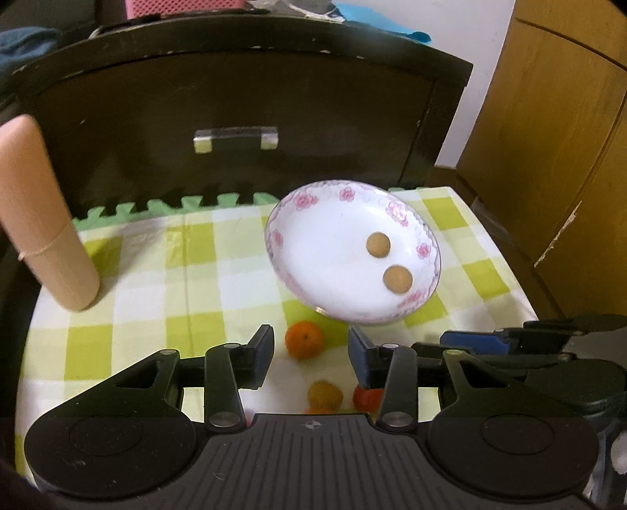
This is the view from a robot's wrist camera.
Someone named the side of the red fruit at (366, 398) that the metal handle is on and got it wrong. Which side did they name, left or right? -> right
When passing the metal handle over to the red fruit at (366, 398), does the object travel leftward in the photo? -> no
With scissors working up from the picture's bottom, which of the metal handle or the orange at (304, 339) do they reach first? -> the orange
